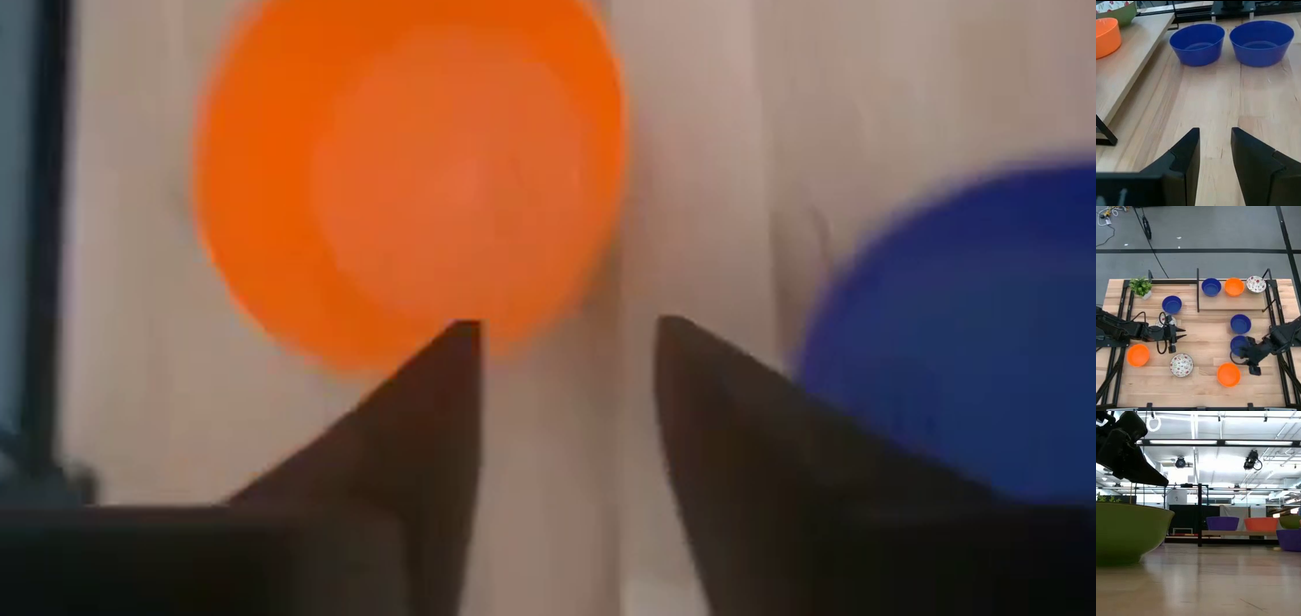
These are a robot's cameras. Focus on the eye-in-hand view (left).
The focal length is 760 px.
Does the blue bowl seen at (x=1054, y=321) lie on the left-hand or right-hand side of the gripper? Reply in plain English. Aligning the TCP with the blue bowl seen at (x=1054, y=321) requires a shift to the right.
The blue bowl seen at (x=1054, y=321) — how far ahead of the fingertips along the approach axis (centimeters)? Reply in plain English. In the gripper's forward direction, the gap from the tips to the blue bowl seen at (x=1054, y=321) measures 6.5 centimeters.
